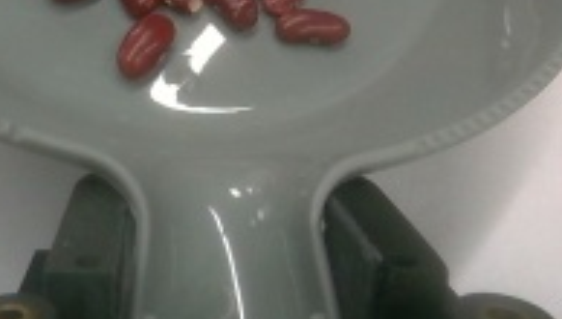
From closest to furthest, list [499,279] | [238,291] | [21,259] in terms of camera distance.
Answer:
[238,291]
[21,259]
[499,279]

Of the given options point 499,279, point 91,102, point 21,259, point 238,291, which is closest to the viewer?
point 238,291

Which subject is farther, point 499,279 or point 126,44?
point 499,279

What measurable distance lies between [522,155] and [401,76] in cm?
7.6

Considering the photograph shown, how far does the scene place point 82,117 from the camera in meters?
0.110

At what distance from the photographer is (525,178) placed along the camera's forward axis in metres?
0.186

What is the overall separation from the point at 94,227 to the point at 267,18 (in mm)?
70

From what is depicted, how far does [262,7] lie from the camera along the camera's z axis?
0.447 feet

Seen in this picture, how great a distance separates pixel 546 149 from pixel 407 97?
89mm

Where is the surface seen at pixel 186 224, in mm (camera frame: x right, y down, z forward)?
(-14, 9, 88)

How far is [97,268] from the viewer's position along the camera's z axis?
0.238 ft

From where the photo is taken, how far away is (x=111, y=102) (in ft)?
0.375

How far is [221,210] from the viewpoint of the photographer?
90mm

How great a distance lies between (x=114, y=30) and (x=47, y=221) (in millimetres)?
51

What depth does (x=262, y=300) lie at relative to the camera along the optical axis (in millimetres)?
84

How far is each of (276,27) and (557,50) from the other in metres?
0.051

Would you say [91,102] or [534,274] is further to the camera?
[534,274]

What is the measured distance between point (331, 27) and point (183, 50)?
3.0cm

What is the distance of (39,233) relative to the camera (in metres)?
0.142

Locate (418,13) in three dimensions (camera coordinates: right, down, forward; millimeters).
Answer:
(29, -32, 145)

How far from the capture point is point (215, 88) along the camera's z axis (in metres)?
0.123

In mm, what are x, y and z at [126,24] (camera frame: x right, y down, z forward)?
(-32, -28, 126)

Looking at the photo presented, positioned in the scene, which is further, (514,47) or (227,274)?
(514,47)
